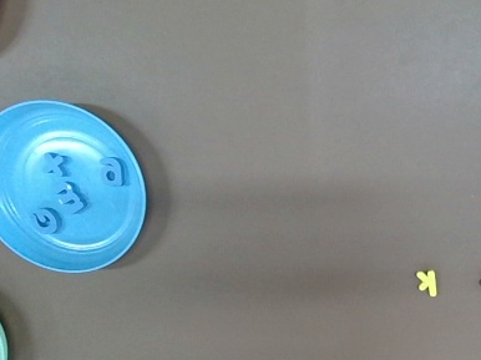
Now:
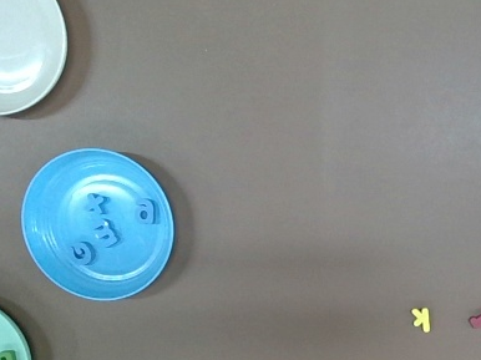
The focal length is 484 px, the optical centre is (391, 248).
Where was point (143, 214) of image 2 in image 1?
[110, 175]
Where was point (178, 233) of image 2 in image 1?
[152, 194]
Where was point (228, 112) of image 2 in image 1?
[197, 52]
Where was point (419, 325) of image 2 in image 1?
[425, 289]
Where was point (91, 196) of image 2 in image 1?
[49, 155]
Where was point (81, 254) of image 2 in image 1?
[46, 222]
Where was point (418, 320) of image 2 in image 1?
[423, 284]
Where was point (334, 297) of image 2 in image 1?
[330, 260]
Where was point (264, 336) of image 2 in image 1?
[256, 306]
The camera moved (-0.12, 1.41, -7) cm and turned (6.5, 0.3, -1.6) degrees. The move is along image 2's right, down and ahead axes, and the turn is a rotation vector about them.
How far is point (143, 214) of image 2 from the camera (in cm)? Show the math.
Match in image 1: (110, 175)
Lens distortion: small
With the camera's turn undone = (110, 175) rotated by (-6.5, -0.3, 1.6) degrees = (111, 223)
Parallax in x = 111 - 143 = -32 px
Pixels from centre = 111 - 391 = -280 px
Depth = (focal length · move right - pixels from centre · move ahead) / parallax = (484 · (-0.12) - (-280) · (-7)) / (-32) = (-58.08 - 1960) / (-32) = -2018.08 / (-32) = 63.1 cm
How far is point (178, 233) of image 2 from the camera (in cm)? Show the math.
Match in image 1: (152, 194)
Lens distortion: small
With the camera's turn undone = (152, 194) rotated by (-6.5, -0.3, 1.6) degrees = (151, 242)
Parallax in x = 151 - 178 = -27 px
Pixels from centre = 151 - 391 = -240 px
Depth = (focal length · move right - pixels from centre · move ahead) / parallax = (484 · (-0.12) - (-240) · (-7)) / (-27) = (-58.08 - 1680) / (-27) = -1738.08 / (-27) = 64.4 cm
